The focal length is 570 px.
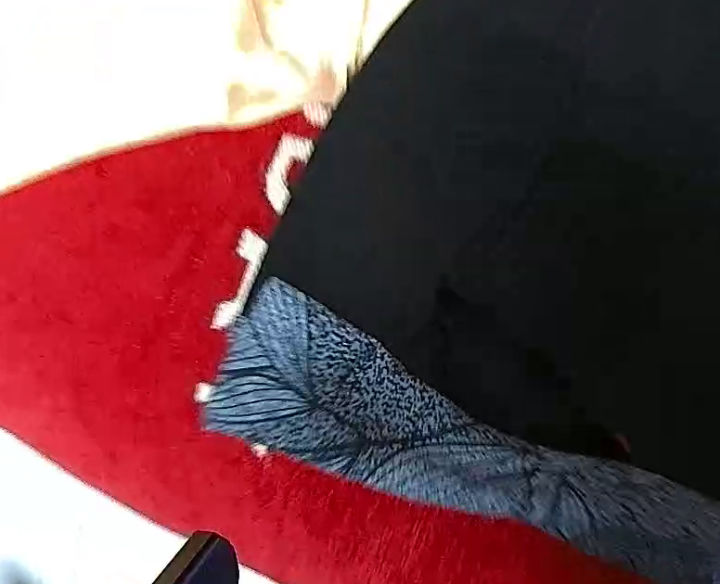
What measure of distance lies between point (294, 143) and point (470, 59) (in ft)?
0.27

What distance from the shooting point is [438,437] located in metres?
0.19

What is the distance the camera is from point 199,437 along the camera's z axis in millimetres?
232

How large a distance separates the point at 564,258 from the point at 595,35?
11.2 centimetres

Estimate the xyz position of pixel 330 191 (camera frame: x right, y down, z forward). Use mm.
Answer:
(-12, -39, 218)

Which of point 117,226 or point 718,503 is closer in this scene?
point 718,503

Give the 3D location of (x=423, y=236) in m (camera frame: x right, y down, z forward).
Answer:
(0.023, -0.020, 0.207)

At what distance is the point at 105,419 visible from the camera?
24.4 centimetres

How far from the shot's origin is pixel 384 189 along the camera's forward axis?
0.21 m

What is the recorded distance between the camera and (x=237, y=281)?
0.24 meters

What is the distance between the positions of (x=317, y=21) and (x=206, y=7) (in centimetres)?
5.2

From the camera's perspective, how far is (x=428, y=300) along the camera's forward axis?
0.20m

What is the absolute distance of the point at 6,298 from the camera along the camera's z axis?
25.6 centimetres

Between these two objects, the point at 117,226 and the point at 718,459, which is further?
the point at 117,226

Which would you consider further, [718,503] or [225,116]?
[225,116]

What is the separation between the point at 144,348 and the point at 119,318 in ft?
0.06

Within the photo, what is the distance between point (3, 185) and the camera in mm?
263

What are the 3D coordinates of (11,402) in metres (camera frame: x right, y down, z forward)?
(-0.189, 0.050, 0.260)

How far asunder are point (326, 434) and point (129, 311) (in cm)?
11.5

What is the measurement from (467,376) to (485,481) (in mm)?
37

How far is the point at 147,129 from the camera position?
245 mm
